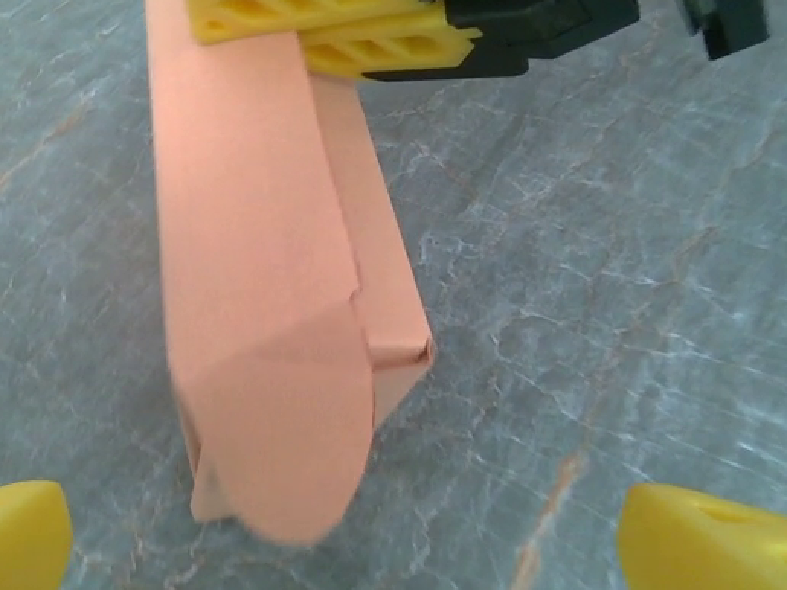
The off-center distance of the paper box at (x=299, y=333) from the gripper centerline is 7mm left.
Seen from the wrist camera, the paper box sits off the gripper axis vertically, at 25mm up.
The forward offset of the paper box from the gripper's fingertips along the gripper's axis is 12mm.
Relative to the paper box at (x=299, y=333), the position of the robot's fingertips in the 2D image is lower.
